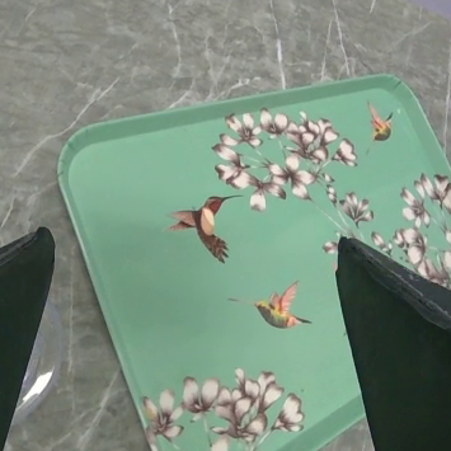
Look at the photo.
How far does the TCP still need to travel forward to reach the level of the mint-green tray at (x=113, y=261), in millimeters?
The gripper's remaining advance to be level with the mint-green tray at (x=113, y=261) is 120mm.
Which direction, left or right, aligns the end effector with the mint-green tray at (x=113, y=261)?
In the photo, the mint-green tray at (x=113, y=261) is found to the left of the gripper.
